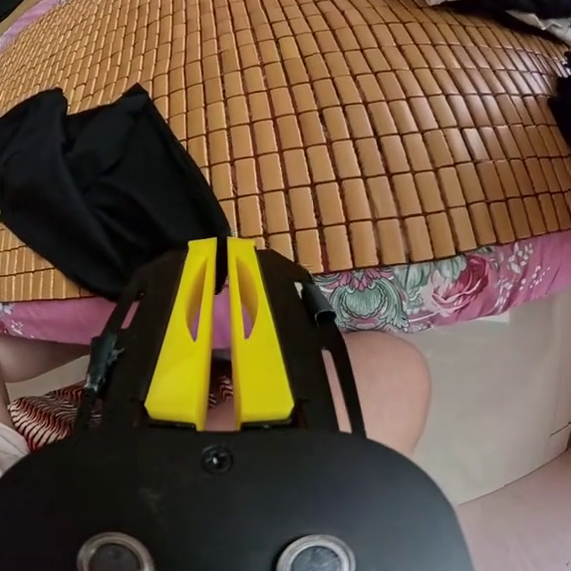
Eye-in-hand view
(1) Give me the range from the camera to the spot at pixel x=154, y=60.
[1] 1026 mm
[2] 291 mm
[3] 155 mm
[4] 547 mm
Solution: 2
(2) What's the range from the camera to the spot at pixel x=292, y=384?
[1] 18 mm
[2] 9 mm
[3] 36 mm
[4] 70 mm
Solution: 4
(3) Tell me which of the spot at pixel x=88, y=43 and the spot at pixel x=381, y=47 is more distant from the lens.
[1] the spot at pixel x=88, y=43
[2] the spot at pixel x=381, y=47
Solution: 1
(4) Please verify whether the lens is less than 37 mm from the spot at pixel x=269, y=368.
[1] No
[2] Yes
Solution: 1
